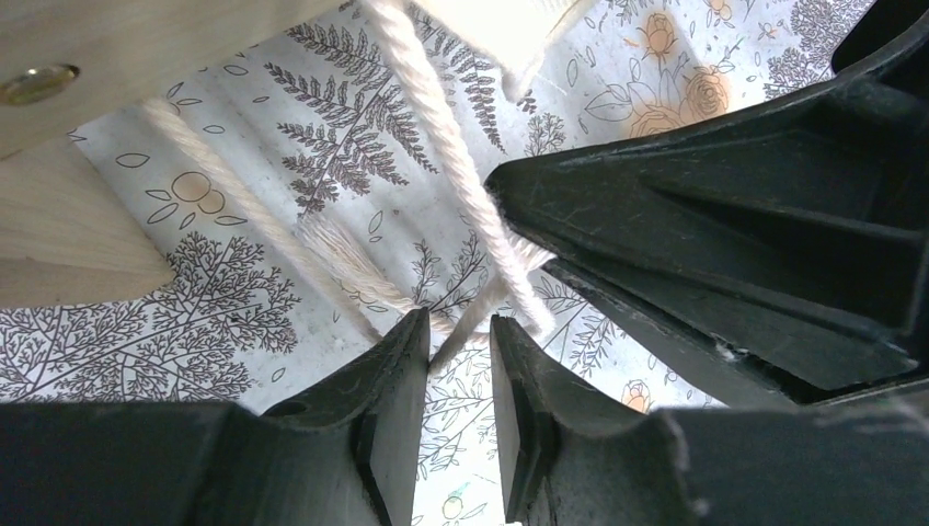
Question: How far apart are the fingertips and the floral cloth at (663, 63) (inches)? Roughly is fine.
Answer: 7

